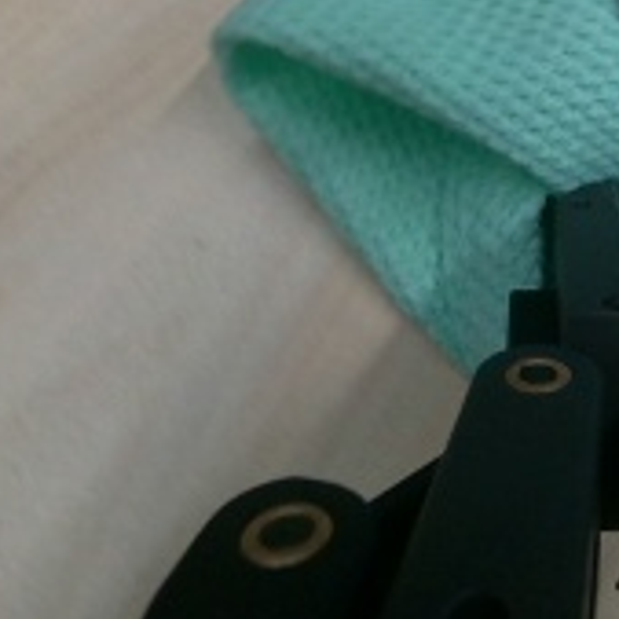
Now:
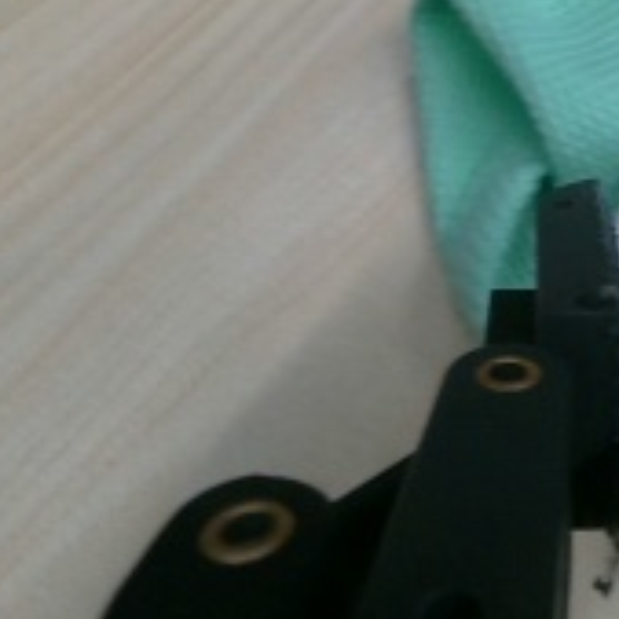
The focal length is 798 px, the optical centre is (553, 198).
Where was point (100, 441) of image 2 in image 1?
out of view
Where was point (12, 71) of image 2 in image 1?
out of view
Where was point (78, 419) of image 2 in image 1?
out of view
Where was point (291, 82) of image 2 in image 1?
out of view
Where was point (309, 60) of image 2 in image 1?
out of view
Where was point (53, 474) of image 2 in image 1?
out of view
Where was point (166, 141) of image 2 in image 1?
out of view
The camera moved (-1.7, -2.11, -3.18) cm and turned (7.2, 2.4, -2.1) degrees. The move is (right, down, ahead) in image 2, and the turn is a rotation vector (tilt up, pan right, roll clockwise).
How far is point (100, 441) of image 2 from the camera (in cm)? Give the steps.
Same point in image 1: out of view, so can't triangulate
Depth ~ 13.2 cm
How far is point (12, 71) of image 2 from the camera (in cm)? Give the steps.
Same point in image 1: out of view, so can't triangulate
Depth ~ 15.4 cm
